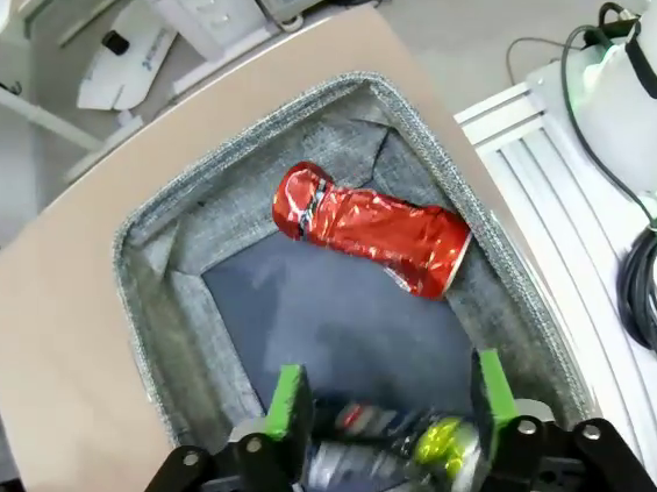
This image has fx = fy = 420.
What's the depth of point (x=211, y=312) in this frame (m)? Depth: 0.315 m.
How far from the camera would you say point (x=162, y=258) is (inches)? Close to 12.1 in.
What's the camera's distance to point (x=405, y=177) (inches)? About 11.6 in.
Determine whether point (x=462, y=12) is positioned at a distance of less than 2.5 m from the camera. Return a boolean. True
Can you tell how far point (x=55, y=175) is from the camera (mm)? The camera is 1562 mm from point (x=55, y=175).
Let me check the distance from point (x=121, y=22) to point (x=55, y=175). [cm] Straight line: 77.9 cm.
